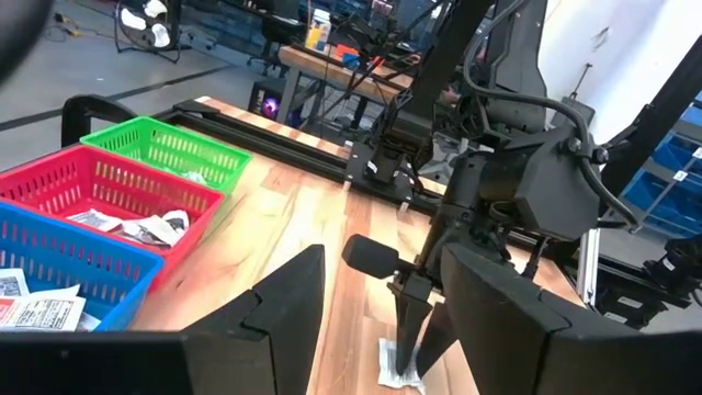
[INFO] farther from camera (the spot at pixel (37, 80) vs the spot at pixel (351, 278)): the spot at pixel (37, 80)
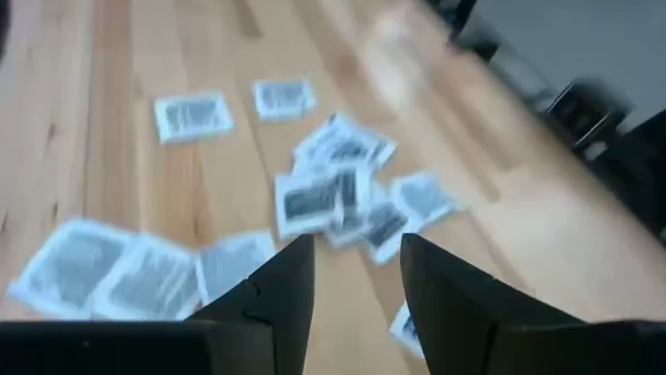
[INFO] farther from camera (the spot at pixel (134, 149) vs the spot at pixel (366, 46)): the spot at pixel (366, 46)
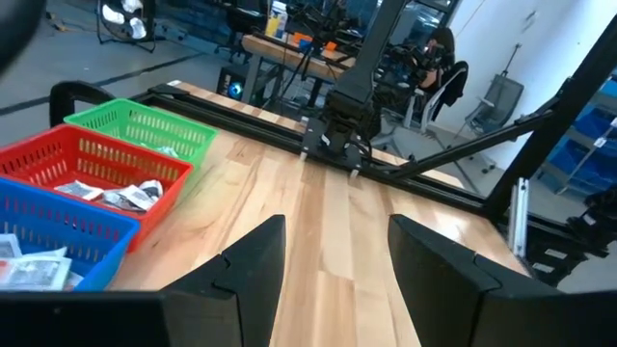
[INFO] farther from camera (the spot at pixel (126, 272) vs the spot at pixel (99, 32)): the spot at pixel (99, 32)
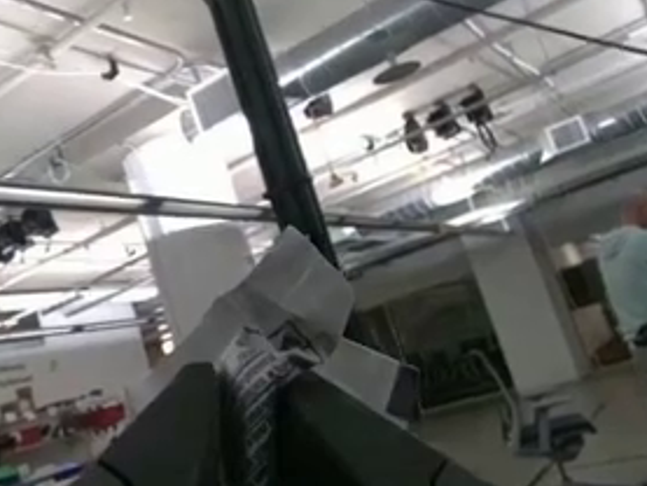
[INFO] farther from camera (the spot at pixel (199, 106) vs the spot at pixel (568, 94)): the spot at pixel (568, 94)
